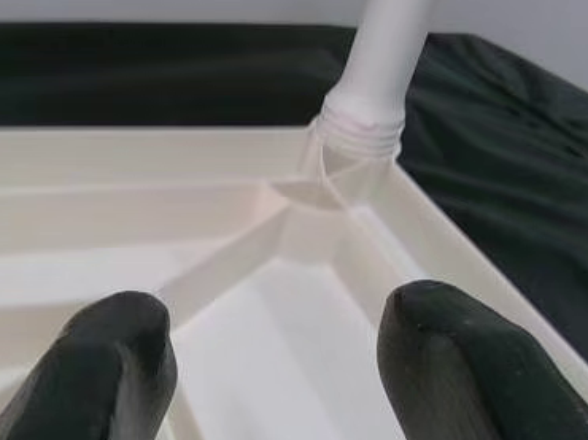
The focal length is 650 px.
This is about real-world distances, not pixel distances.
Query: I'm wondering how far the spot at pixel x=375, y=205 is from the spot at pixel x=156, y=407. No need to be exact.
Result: 270 millimeters
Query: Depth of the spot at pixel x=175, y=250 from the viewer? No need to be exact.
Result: 294 millimeters
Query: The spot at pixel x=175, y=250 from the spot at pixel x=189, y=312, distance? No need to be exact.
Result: 37 millimeters
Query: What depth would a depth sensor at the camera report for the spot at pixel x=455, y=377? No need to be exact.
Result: 75 millimeters
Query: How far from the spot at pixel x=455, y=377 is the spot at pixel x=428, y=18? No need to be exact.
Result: 278 millimeters
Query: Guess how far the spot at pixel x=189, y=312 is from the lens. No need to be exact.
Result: 269 millimeters
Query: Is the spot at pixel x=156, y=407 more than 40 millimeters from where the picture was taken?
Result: Yep
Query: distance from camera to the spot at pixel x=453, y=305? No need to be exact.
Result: 89 millimeters
